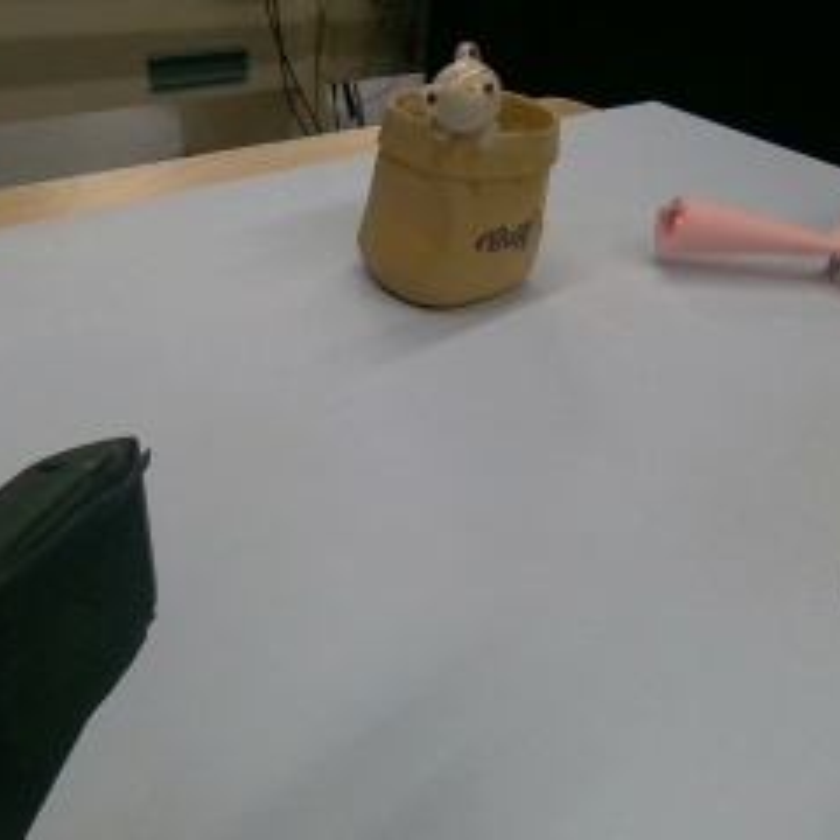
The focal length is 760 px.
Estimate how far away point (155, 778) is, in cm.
16.5
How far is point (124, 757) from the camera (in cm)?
16.7
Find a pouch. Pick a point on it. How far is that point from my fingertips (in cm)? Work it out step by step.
Where the fingertips would meet: pixel (488, 470), depth ≈ 11.4 cm
Pouch: pixel (460, 197), depth ≈ 30.9 cm
Forward = object depth − fingertip depth = 30.9 − 11.4 = 19.5 cm
Right of the fingertips ≈ 0.5 cm
Down from the fingertips ≈ -9.8 cm
Total distance = √(forward² + right² + down²) = √(19.5² + 0.5² + (-9.8)²) = 21.8 cm
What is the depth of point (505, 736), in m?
0.182
